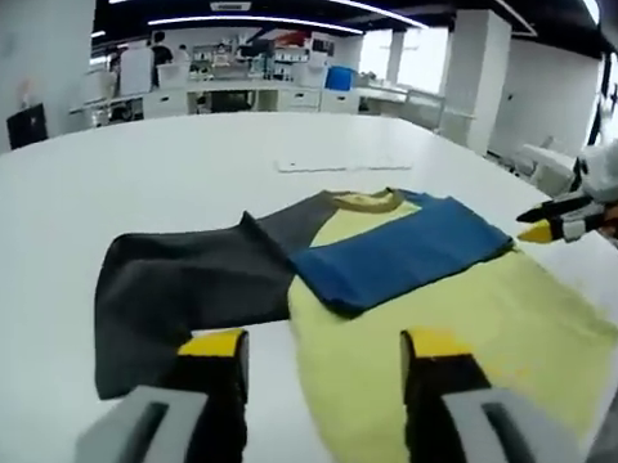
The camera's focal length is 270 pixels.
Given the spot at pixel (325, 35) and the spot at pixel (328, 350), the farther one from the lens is the spot at pixel (325, 35).
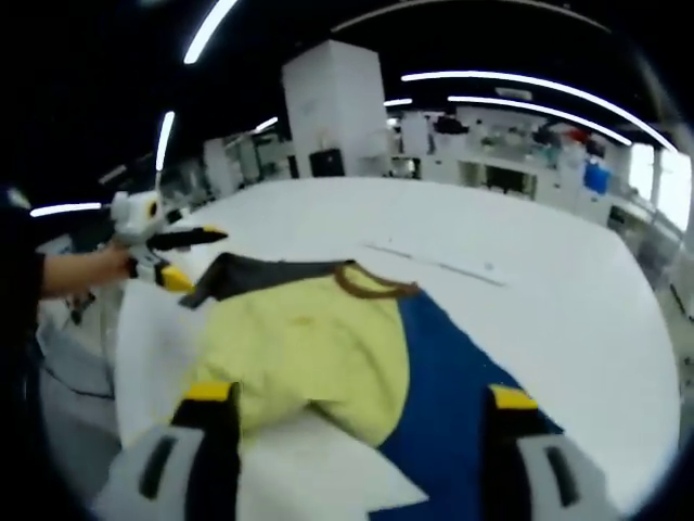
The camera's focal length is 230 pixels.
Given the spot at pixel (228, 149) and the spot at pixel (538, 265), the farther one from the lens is the spot at pixel (228, 149).
